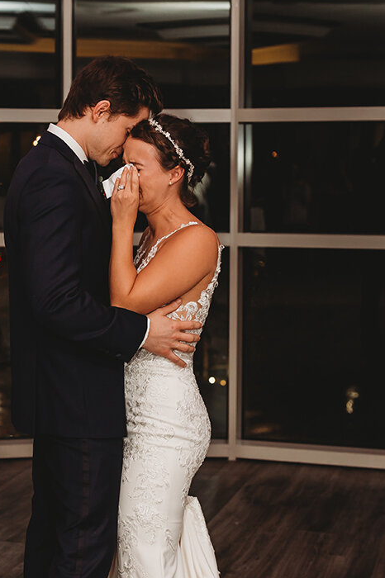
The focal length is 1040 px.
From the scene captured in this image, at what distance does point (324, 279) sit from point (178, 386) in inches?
111

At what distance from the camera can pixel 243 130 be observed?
525 cm

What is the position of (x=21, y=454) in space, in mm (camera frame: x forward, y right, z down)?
(5215, -857, 831)

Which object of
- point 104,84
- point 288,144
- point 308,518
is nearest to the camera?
point 104,84

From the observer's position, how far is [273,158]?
17.2 feet

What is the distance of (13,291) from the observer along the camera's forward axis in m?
2.35

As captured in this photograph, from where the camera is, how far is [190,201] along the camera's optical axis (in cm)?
263

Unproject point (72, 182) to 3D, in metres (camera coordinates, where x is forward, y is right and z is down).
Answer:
(2.26, -0.26, -0.23)

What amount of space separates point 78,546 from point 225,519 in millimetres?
2097

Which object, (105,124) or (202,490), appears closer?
(105,124)

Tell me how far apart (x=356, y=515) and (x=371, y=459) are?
0.77 m

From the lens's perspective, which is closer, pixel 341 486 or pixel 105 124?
pixel 105 124

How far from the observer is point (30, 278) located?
7.34 feet

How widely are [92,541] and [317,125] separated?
3246 millimetres

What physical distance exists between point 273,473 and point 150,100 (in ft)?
10.1

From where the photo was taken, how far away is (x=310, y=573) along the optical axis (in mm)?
3821

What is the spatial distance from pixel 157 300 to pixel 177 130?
41 cm

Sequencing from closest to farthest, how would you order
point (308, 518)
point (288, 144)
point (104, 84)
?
point (104, 84) < point (308, 518) < point (288, 144)

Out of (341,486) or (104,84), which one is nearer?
(104,84)

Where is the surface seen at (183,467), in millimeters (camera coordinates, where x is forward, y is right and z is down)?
(2523, -22, 429)

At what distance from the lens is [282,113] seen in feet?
16.8

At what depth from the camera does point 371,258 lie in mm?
5202

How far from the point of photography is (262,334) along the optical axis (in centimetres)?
537
